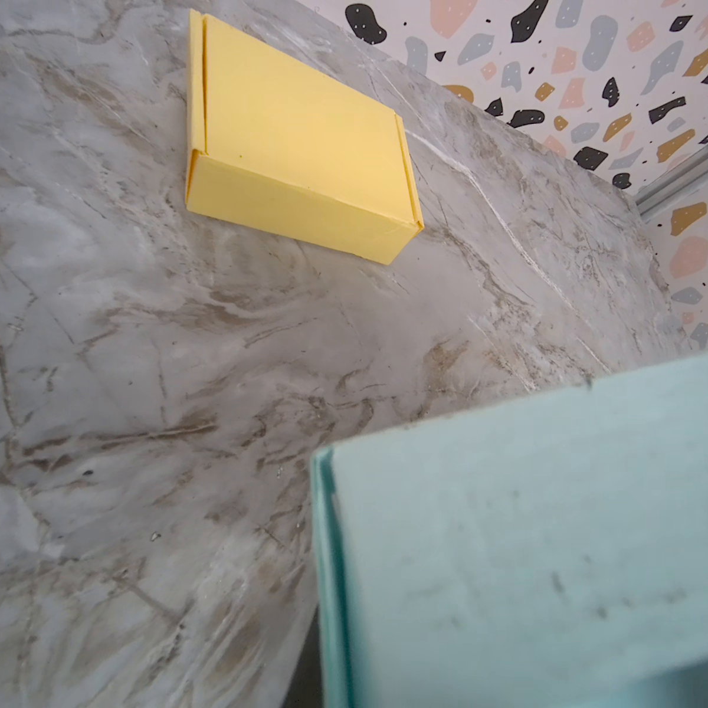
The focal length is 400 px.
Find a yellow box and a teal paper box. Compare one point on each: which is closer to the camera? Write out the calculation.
Yellow box: at (299, 140), depth ≈ 24.3 cm
Teal paper box: at (594, 521), depth ≈ 5.9 cm
Comparison: 5.9 < 24.3
Closer: teal paper box
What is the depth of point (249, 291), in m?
0.243
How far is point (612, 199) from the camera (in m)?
0.613
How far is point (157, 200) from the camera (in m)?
0.231
